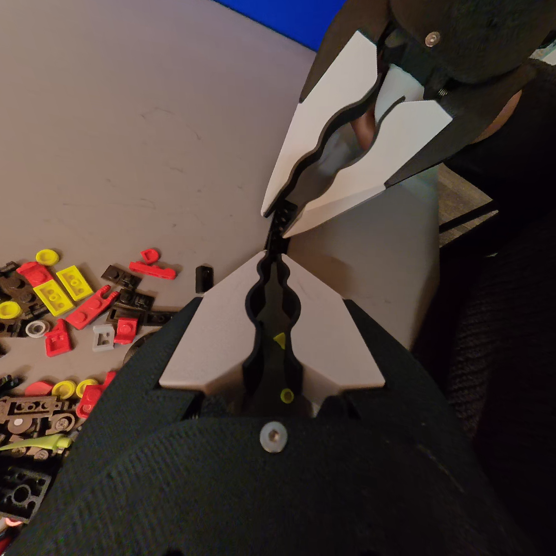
Q: Report the depth value at the point at <289, 245>. Reply in plain English.
A: The point at <289, 245> appears at a camera distance of 17.0 cm.
Q: Report the depth value at the point at <92, 44>. Reply in plain English.
A: The point at <92, 44> appears at a camera distance of 15.2 cm.
Q: Report the depth value at the point at <16, 451>. Reply in plain English.
A: The point at <16, 451> appears at a camera distance of 9.1 cm.
Q: Report the depth value at the point at <542, 239>. Reply in plain English.
A: The point at <542, 239> appears at a camera distance of 15.7 cm.
Q: Report the depth value at the point at <103, 101>. Reply in plain English.
A: The point at <103, 101> appears at a camera distance of 14.6 cm.
Q: Report the depth value at the point at <214, 241>. Reply in plain English.
A: The point at <214, 241> appears at a camera distance of 15.0 cm.
Q: How far do you reckon the point at <289, 245> is from the point at <92, 44>? Reply in plain English.
A: Measured point to point, the point at <289, 245> and the point at <92, 44> are 18.3 cm apart.
Q: The point at <110, 284> — depth? Reply in plain English.
A: The point at <110, 284> has a depth from the camera of 12.2 cm.
